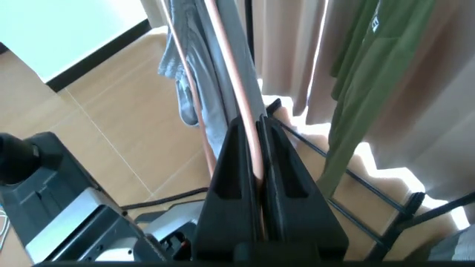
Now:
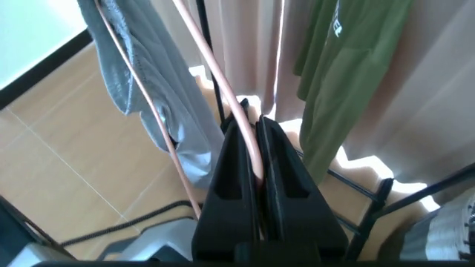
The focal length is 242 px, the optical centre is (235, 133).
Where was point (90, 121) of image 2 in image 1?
[133, 106]
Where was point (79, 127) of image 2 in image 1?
[123, 111]
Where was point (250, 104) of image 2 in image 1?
[282, 105]
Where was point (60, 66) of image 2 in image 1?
[113, 55]
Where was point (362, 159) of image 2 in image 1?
[392, 170]
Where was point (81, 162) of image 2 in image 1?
[121, 141]
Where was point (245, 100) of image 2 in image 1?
[277, 100]
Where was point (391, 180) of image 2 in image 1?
[422, 194]
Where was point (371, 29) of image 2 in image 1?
[405, 21]
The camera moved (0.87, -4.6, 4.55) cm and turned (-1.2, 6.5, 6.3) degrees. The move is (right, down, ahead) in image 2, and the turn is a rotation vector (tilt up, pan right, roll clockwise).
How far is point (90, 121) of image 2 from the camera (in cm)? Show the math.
Same point in image 1: (133, 106)
Lens distortion: small
With the camera's turn undone = (133, 106) rotated by (1.2, -6.5, -6.3) degrees = (96, 113)
Disparity in y = 113 - 121 = -8 px, too small to triangulate
Depth by eye ≈ 126.4 cm
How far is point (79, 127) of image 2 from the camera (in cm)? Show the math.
Same point in image 1: (123, 111)
Lens distortion: small
With the camera's turn undone = (123, 111) rotated by (1.2, -6.5, -6.3) degrees = (85, 119)
Disparity in y = 119 - 127 = -8 px, too small to triangulate
Depth by eye ≈ 125.5 cm
